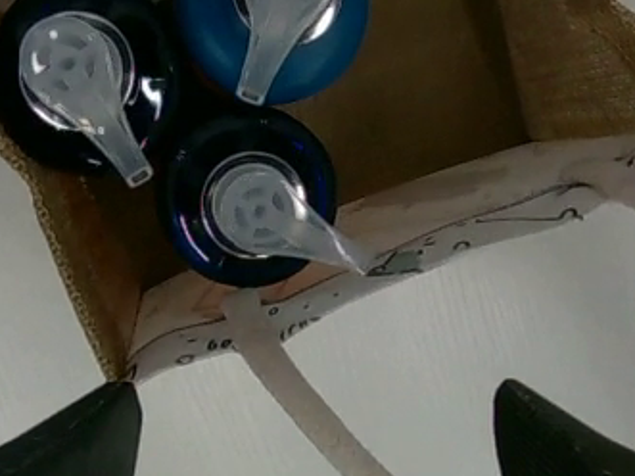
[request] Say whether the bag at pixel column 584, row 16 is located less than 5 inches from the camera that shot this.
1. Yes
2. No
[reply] 2. No
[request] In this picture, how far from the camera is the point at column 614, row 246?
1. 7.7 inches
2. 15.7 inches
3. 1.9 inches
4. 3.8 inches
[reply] 2. 15.7 inches
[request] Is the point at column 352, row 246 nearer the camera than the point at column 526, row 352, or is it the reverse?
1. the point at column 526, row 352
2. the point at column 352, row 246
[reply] 2. the point at column 352, row 246
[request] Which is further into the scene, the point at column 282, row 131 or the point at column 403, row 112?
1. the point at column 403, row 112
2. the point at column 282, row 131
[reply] 1. the point at column 403, row 112
